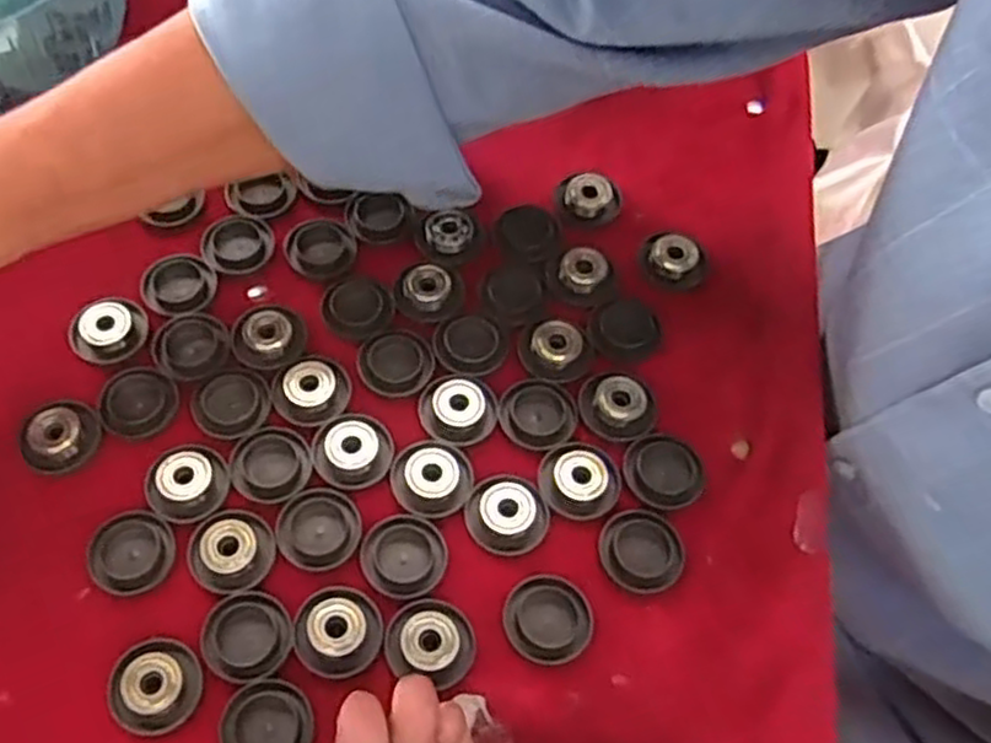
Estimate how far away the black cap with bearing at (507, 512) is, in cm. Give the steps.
Endpoints: (465, 517), (549, 517)
True size ≈ 3.4 cm
Size in the image = 549 − 465 = 84 px
Focal length ≈ 860 px
Distance = focal length × true size / size in the image = 860 × 3.4 / 84 = 34.8 cm
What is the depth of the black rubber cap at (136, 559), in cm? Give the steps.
Endpoints: (86, 554), (175, 554)
True size ≈ 3.5 cm
Size in the image = 175 − 86 = 89 px
Distance = focal length × true size / size in the image = 860 × 3.5 / 89 = 33.8 cm
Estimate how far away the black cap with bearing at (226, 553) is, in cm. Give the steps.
Endpoints: (188, 553), (275, 553)
True size ≈ 3.4 cm
Size in the image = 275 − 188 = 87 px
Distance = focal length × true size / size in the image = 860 × 3.4 / 87 = 33.6 cm
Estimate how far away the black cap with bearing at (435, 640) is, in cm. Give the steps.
Endpoints: (439, 602), (439, 690)
True size ≈ 3.3 cm
Size in the image = 690 − 602 = 88 px
Distance = focal length × true size / size in the image = 860 × 3.3 / 88 = 32.2 cm
